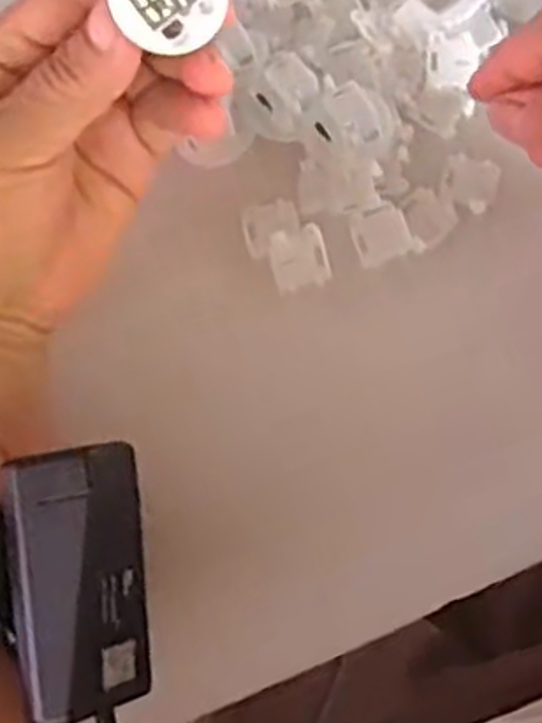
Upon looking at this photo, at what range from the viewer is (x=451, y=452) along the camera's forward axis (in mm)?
339

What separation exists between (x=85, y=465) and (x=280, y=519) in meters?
0.087

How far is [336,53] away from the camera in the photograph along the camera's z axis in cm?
36.6

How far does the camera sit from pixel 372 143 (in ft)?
1.155

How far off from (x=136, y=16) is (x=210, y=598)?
0.181 meters

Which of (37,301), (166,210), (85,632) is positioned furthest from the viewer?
(166,210)

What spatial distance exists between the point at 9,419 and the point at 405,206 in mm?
151

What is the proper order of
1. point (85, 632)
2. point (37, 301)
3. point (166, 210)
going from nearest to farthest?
point (85, 632), point (37, 301), point (166, 210)

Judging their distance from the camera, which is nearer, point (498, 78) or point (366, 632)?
point (498, 78)

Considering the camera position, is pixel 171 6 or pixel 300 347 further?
pixel 300 347

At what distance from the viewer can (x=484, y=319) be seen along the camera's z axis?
339 millimetres

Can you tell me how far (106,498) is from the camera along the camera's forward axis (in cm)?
27.6

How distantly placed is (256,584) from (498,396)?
0.102 m

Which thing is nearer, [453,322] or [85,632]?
[85,632]

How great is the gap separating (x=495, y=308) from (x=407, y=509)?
2.95 inches

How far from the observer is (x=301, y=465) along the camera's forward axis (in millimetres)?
342

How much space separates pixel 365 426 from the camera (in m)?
0.343

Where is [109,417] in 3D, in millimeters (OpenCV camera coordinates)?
(-52, 17, 333)

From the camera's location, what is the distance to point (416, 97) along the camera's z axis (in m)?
0.363

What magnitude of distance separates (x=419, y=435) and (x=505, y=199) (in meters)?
0.090

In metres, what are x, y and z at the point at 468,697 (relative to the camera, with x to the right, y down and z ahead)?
(0.097, 0.161, 0.491)

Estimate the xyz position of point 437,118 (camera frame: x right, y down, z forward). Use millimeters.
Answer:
(63, -92, 361)

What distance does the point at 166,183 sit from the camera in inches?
14.12
